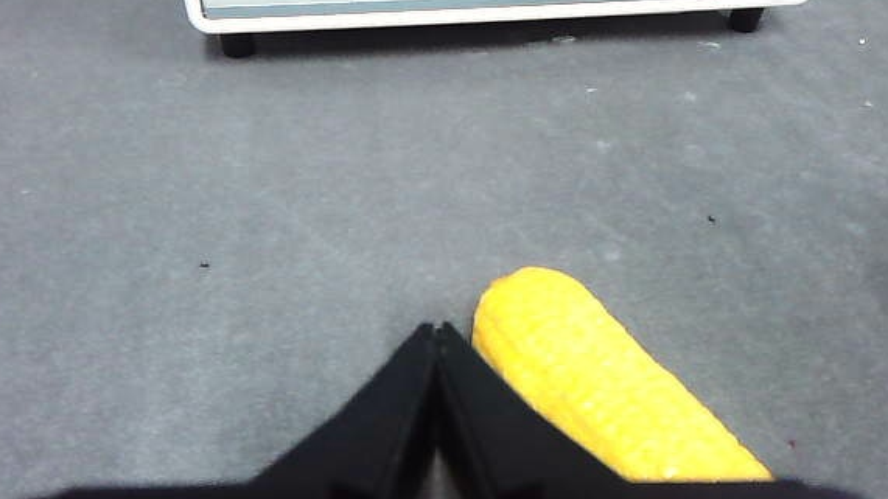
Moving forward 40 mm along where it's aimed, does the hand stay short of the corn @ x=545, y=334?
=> Yes
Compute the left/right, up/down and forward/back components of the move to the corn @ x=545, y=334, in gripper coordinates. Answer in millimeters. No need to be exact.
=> Move the gripper 31 mm to the right, 37 mm down and 75 mm forward.
